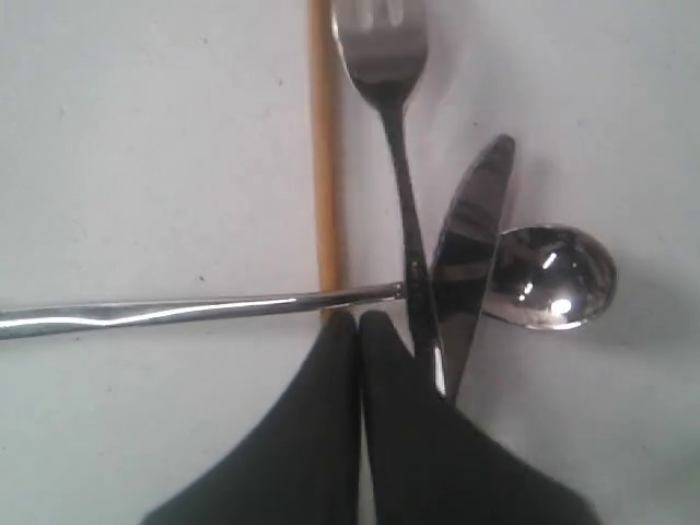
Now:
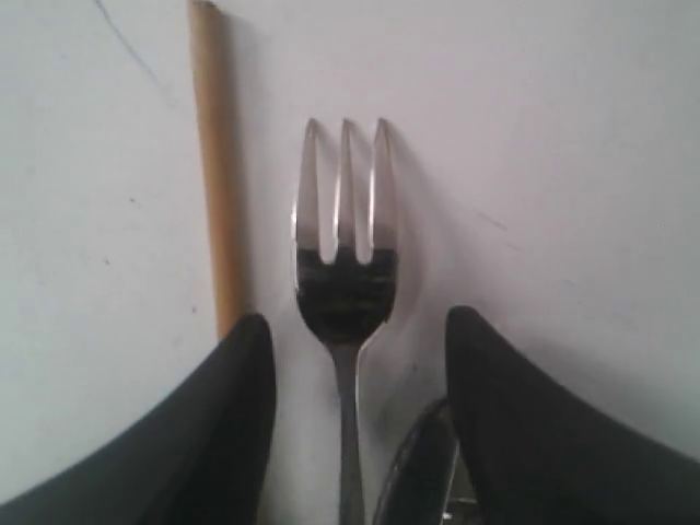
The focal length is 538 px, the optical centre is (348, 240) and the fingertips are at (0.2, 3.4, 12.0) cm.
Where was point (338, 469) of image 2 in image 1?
[401, 227]
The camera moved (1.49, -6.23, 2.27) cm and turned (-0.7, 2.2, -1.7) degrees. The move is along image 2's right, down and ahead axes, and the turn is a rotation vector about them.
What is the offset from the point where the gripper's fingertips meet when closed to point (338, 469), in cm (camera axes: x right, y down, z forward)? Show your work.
Same point in image 1: (401, 227)
Lens distortion: small
Without the rotation = (401, 227) rotated by (0.7, -2.2, 1.7) degrees = (381, 222)
Disparity in y = 222 - 469 = -247 px
Pixels from centre = 222 - 240 = -18 px
Depth = (focal length × move down - pixels from centre × move ahead) / disparity = (538 × (-6.23) - (-18) × 2.27) / (-247) = (-3351.74 - (-40.86)) / (-247) = -3310.88 / (-247) = 13.4 cm
Right of the camera = (x - centre x) × depth / focal length = (338 - 348) × 13.4 / 538 = -0.2 cm
Down from the camera = (y - centre y) × depth / focal length = (469 - 240) × 13.4 / 538 = 5.7 cm
Offset = (right, down, depth) - fingertips = (-0.2, 5.7, 13.4) - (0.2, 3.4, 12.0) = (-0.4, 2.3, 1.4) cm
Between the fingers? no
